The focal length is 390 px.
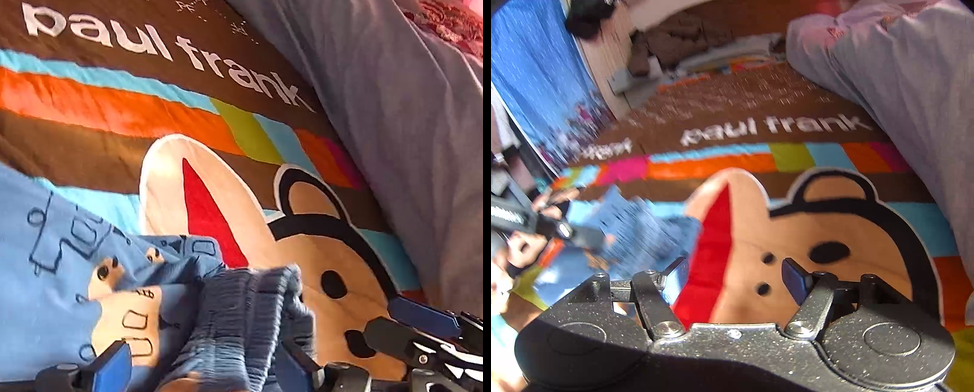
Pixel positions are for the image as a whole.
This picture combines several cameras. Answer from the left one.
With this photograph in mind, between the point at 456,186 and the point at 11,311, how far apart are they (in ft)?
1.36

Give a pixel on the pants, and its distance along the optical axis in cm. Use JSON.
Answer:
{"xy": [2, 269], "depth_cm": 14.8}

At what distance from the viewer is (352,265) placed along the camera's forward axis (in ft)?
1.32

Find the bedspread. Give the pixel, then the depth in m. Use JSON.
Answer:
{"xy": [95, 116], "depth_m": 0.306}

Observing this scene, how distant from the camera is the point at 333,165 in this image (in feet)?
1.68

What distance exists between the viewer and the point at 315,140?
522 millimetres

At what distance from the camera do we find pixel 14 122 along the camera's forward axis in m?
0.25

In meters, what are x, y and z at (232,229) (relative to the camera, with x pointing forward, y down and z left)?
(0.320, 0.028, 0.008)

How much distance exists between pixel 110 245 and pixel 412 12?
64.2cm

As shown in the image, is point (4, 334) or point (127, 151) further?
point (127, 151)

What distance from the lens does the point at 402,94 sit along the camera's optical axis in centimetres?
44.5

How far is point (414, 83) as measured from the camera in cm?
43.5

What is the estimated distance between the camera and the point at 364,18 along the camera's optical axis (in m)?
0.51

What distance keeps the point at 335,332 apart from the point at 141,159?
224mm

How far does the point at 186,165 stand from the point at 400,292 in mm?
297

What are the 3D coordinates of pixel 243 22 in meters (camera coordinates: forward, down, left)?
(0.644, -0.311, -0.010)

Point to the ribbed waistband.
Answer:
(242, 326)

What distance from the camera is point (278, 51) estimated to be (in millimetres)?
630

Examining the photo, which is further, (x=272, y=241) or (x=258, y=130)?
(x=258, y=130)
